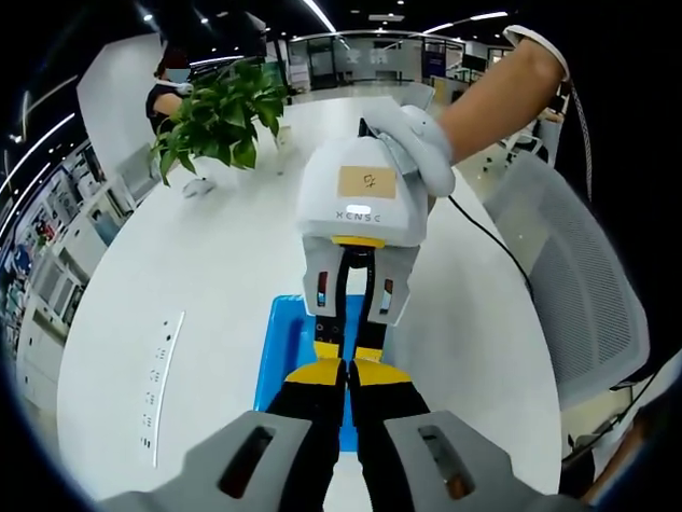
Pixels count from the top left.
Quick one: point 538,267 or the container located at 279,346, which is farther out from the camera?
point 538,267
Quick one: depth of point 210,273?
37.2 cm
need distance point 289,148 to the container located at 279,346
65.2 cm
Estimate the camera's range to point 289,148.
69.1 cm
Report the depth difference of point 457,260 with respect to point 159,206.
-27.5 cm
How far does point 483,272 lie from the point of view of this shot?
31.1 cm
